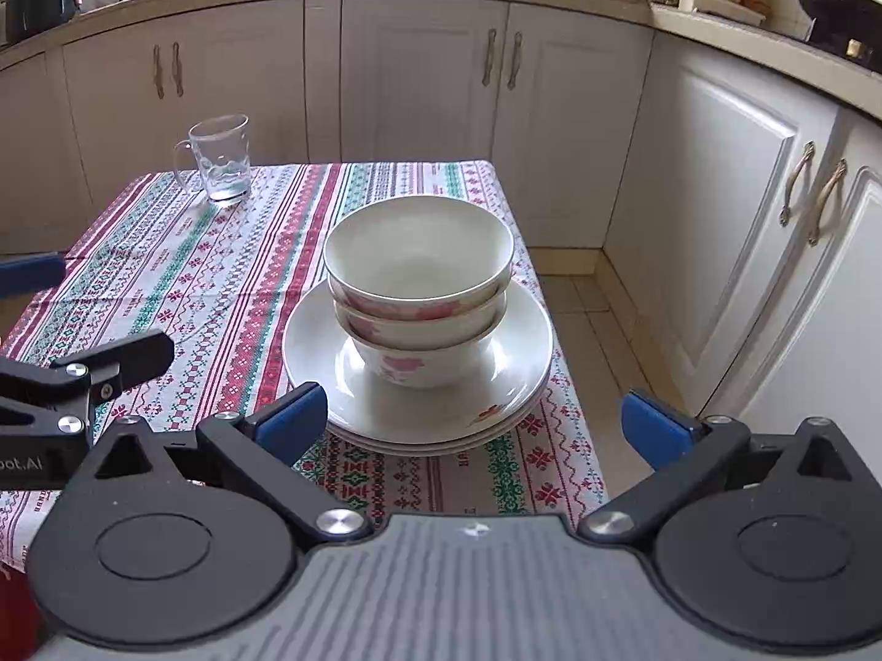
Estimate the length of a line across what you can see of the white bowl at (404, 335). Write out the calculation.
True size ≈ 8.1 cm
Edge pixels: (350, 326), (494, 317)
Size in the image = sqrt((494 - 350)^2 + (326 - 317)^2) = 144 px
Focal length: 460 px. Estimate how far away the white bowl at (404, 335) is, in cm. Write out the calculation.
Distance = focal length * true size / size in the image = 460 * 8.1 / 144 = 25.9 cm
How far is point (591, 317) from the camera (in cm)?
127.9
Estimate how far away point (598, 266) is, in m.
1.385
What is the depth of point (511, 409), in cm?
26.2
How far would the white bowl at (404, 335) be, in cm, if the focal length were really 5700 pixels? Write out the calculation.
Distance = focal length * true size / size in the image = 5700 * 8.1 / 144 = 320.6 cm
